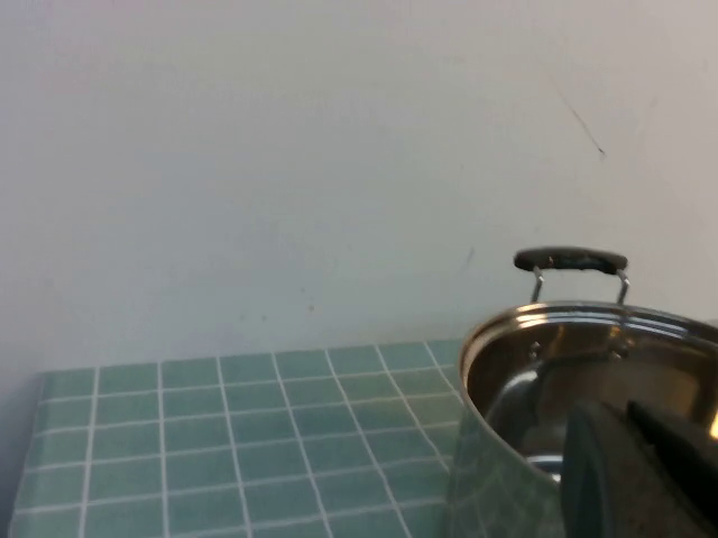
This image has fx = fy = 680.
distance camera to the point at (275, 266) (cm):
56.9
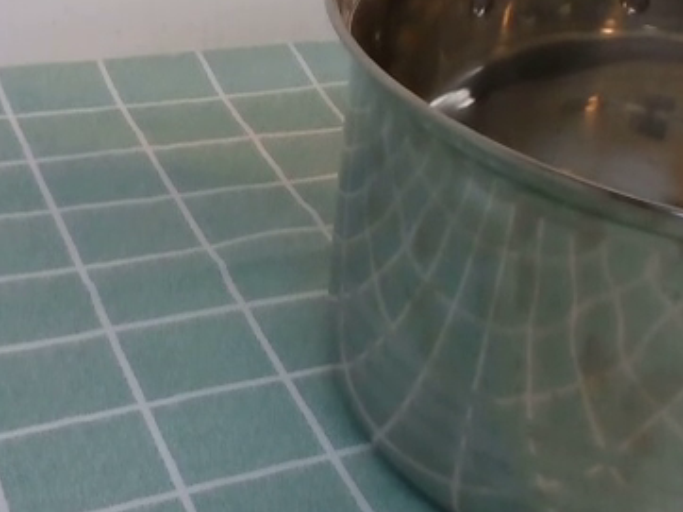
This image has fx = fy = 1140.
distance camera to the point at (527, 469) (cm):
30.7
